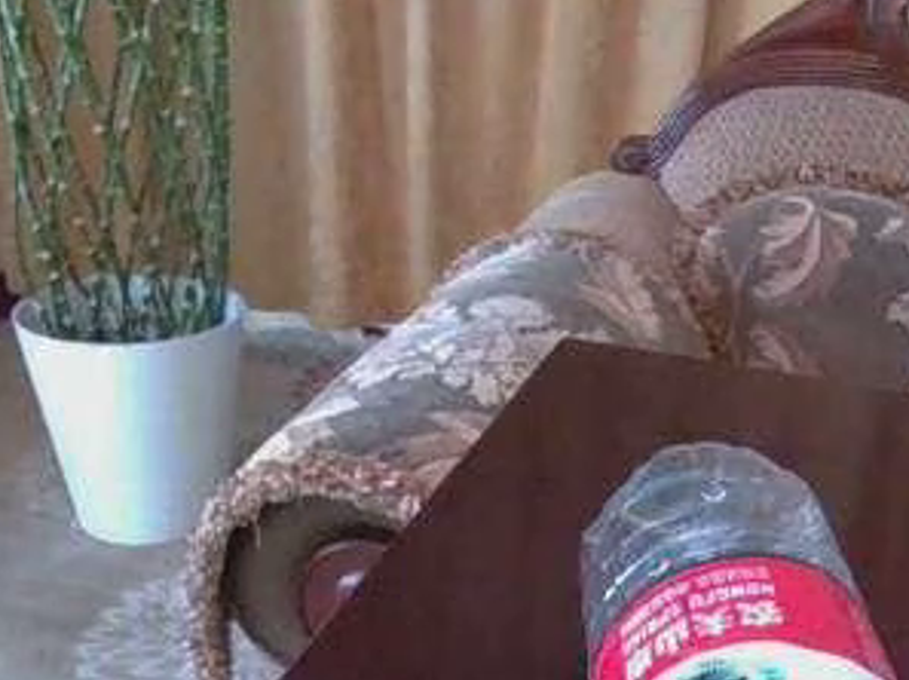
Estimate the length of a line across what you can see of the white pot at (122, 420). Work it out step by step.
Actual size ~ 26.6 cm
Opposite edges: (47, 423), (233, 418)
Size in the image = sqrt((233 - 47)**2 + (423 - 418)**2) = 186 px
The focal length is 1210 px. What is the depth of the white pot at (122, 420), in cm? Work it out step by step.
Depth = focal length * actual size / size in the image = 1210 * 26.6 / 186 = 173.0 cm
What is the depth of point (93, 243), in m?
1.80
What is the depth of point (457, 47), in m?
2.16
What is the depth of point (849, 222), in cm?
135.6
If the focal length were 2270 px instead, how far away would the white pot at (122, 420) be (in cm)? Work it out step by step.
Depth = focal length * actual size / size in the image = 2270 * 26.6 / 186 = 324.6 cm
